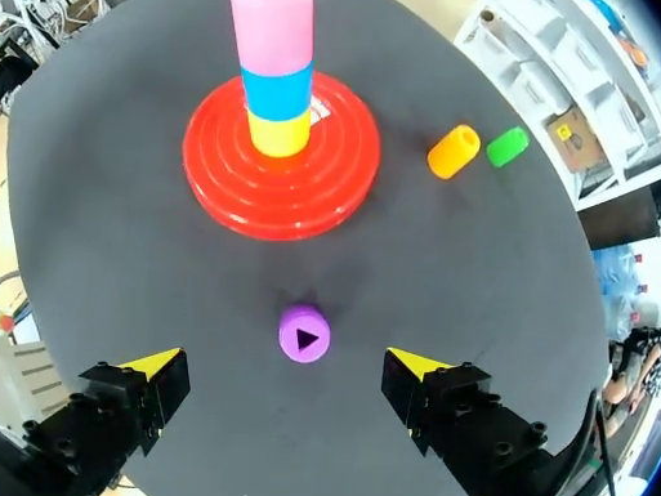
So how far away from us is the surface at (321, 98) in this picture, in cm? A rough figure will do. 22 cm
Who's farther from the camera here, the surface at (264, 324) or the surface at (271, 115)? the surface at (264, 324)
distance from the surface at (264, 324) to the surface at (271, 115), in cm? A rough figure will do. 15 cm
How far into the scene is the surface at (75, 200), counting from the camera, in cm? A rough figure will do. 19 cm
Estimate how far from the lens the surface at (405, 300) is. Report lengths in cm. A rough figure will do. 22 cm
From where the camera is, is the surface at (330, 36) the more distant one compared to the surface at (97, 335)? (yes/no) yes
